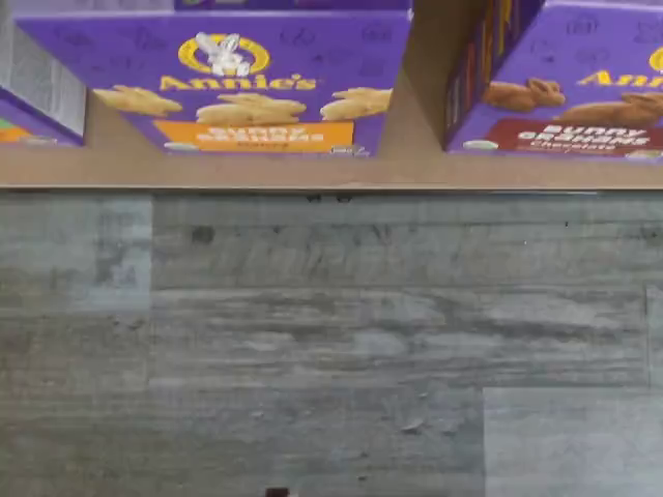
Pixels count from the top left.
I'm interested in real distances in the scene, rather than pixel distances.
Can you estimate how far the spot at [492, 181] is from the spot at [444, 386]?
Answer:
About 15.7 centimetres
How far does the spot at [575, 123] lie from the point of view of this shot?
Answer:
About 32.9 centimetres
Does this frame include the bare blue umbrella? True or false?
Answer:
False
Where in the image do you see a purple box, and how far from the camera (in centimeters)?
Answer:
[566, 97], 29.3 centimetres
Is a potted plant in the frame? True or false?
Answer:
False
